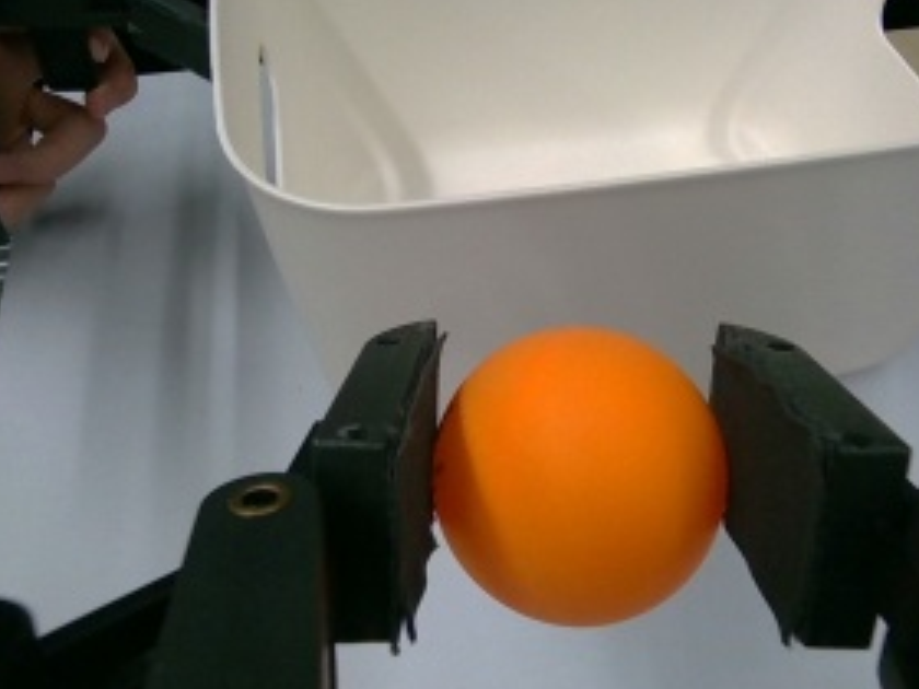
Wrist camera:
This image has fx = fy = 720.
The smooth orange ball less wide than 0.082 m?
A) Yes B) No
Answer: A
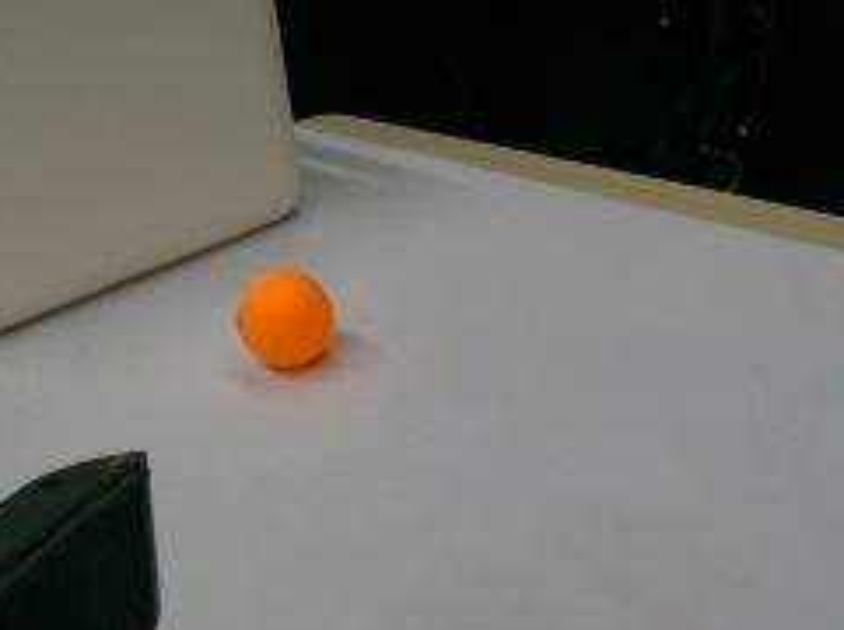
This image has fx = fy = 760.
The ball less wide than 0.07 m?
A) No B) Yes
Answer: B
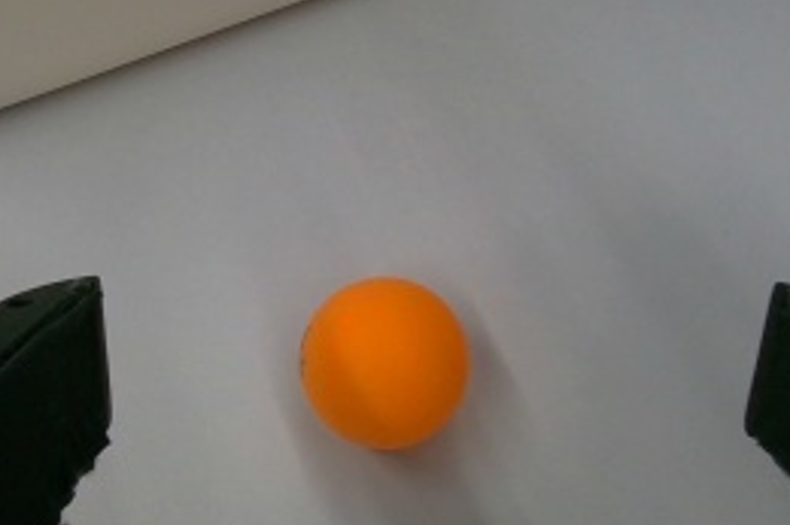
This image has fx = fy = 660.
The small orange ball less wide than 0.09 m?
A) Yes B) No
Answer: A
